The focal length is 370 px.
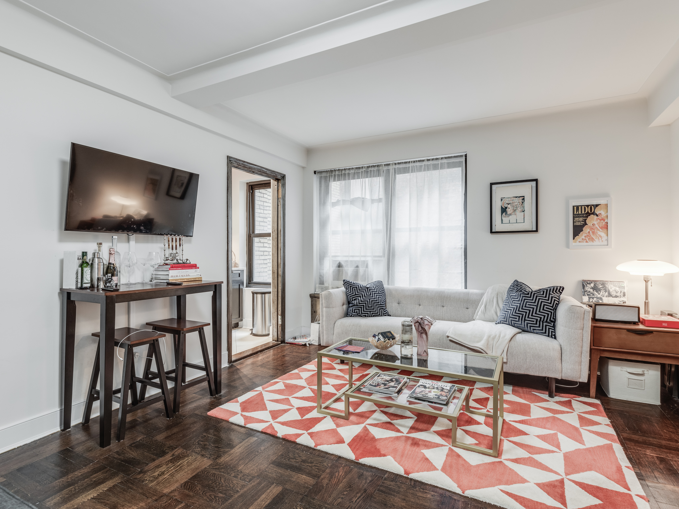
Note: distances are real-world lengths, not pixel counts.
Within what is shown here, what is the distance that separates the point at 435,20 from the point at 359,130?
7.44 ft

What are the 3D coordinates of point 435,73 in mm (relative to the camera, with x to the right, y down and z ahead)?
(758, -1422, 2905)

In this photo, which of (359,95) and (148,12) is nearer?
(148,12)

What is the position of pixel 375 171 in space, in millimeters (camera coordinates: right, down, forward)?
(450, -1041, 4661)

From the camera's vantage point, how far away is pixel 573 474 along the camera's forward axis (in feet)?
6.23

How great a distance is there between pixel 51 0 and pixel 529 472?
11.9ft

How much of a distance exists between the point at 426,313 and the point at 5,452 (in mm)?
3475

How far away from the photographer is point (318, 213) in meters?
5.05

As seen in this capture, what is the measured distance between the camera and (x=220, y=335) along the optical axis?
300 centimetres

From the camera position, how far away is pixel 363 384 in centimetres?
260

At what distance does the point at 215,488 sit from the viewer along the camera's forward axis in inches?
71.9

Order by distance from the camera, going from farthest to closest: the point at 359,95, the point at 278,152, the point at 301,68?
the point at 278,152 > the point at 359,95 > the point at 301,68

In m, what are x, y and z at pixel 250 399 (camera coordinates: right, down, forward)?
(-0.69, 1.13, 2.87)

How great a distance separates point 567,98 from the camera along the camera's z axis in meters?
3.36

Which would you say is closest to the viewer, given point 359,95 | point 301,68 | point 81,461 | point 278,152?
point 81,461

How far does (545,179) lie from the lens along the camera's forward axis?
148 inches

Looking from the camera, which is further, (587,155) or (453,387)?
(587,155)

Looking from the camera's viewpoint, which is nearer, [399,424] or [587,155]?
[399,424]

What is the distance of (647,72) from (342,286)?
3.56 metres

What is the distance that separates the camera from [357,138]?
180 inches

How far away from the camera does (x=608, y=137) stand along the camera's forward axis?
3514mm

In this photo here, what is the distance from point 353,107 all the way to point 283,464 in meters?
3.05

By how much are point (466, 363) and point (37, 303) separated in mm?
2737
